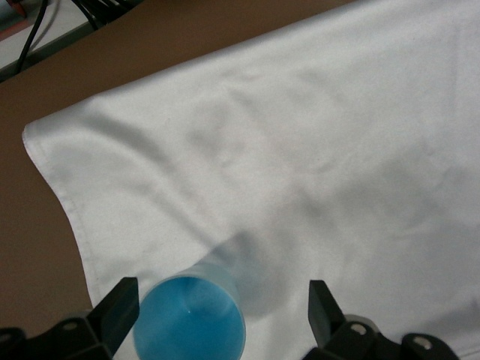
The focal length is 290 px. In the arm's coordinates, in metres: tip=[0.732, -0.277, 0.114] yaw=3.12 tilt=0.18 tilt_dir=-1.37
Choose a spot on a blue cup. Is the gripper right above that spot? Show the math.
Blue cup: at (189, 320)
Going straight down, the gripper lands at: (236, 259)
Offset right in the image ~ -0.043 m
Offset up in the image ~ -0.053 m
Image right, in the arm's axes = (cos(yaw), sin(yaw)) = (cos(3.12), sin(3.12)) = (-1.000, 0.022)
Image up, in the arm's axes = (-sin(yaw), cos(yaw)) = (-0.022, -1.000)
Move = offset right * image right + offset up * image up = -0.043 * (-1.000, 0.022) + (-0.053) * (-0.022, -1.000) = (0.044, 0.052) m
Target = tip + move = (0.732, -0.277) + (0.044, 0.052) = (0.776, -0.225) m
Length of the move = sqrt(0.044**2 + 0.052**2) = 0.068 m
Lined up (within 0.02 m)? 0.068 >= 0.02, so no
